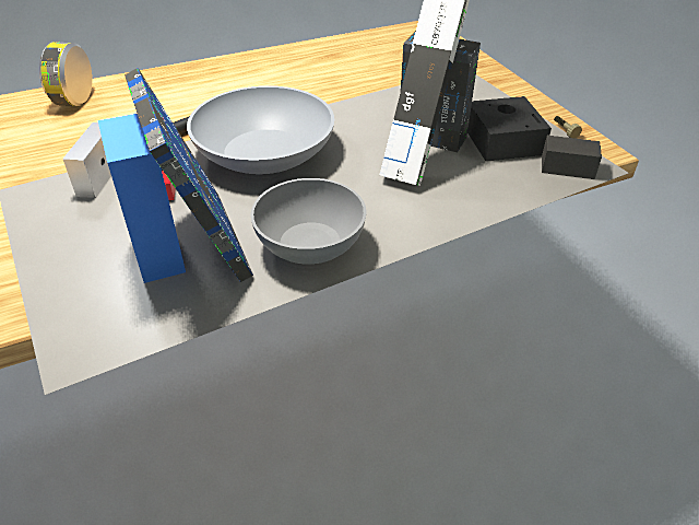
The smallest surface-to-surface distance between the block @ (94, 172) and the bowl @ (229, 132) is 8.8 cm.
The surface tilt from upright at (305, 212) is 46°.
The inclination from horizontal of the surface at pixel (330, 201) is 61°.
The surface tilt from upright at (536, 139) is 0°.
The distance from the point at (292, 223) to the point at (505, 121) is 30.9 cm.
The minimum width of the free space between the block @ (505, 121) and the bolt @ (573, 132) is 4.2 cm.
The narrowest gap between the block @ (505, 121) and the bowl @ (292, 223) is 21.0 cm.
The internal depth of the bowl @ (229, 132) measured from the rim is 4.3 cm.
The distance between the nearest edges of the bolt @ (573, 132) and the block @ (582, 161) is 5.0 cm.
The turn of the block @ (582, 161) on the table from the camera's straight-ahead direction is 77°.
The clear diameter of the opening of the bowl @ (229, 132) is 17.3 cm.
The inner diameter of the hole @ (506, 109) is 2.4 cm.
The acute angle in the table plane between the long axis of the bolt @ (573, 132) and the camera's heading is 25°.
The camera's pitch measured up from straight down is 48°.
